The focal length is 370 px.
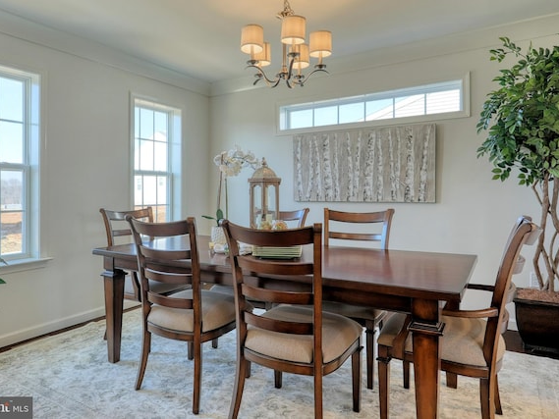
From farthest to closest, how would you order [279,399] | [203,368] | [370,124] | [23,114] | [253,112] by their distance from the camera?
[253,112]
[370,124]
[23,114]
[203,368]
[279,399]

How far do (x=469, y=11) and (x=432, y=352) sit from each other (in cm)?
267

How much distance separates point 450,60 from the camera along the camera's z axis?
337cm

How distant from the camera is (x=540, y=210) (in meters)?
3.10

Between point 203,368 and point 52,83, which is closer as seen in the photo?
point 203,368

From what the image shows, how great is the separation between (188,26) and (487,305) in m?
3.61

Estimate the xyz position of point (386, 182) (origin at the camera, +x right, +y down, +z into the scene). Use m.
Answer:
(1.05, -0.27, 3.65)

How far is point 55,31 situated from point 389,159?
3.19 meters

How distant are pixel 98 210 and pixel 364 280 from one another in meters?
2.92

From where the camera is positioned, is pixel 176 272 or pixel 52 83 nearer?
pixel 176 272

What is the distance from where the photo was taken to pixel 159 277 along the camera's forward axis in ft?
6.59

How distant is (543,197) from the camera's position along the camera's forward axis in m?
2.74

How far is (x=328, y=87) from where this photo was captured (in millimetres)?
3981

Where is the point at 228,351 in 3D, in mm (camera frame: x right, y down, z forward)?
(-379, 1057, 2759)

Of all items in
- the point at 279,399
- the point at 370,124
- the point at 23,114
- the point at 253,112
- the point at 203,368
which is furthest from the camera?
the point at 253,112

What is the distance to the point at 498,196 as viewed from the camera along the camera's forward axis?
3.23 metres

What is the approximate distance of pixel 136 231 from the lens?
204cm

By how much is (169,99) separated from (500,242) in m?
3.74

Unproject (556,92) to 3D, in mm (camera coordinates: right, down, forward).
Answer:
(1868, -788, 2508)

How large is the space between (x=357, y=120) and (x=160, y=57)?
2157mm

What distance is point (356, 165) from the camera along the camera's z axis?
3.80 m

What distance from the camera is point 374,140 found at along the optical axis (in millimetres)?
3692

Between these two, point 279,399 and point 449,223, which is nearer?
point 279,399
